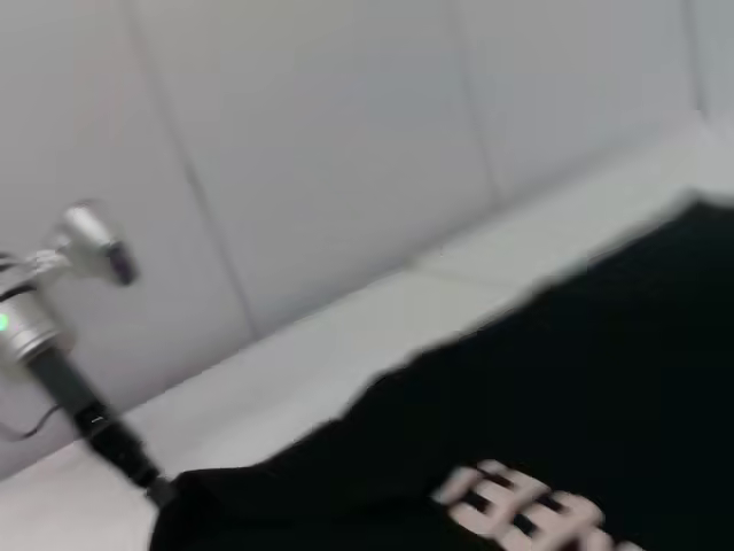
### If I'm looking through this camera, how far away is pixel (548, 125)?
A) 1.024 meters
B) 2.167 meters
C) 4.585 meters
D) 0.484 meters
A

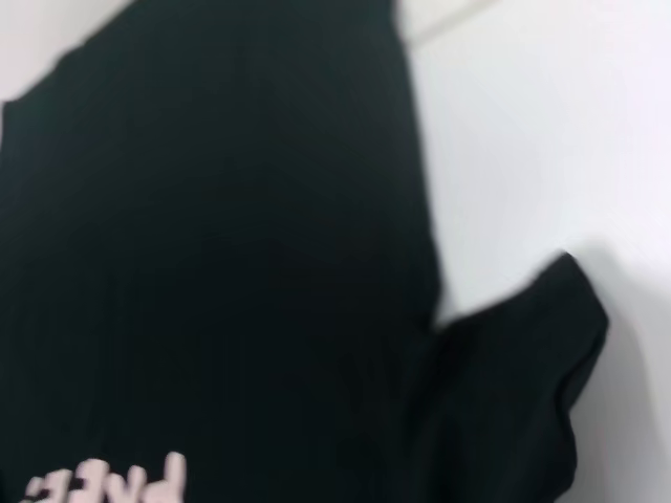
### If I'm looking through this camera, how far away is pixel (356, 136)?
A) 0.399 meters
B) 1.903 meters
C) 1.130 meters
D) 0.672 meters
A

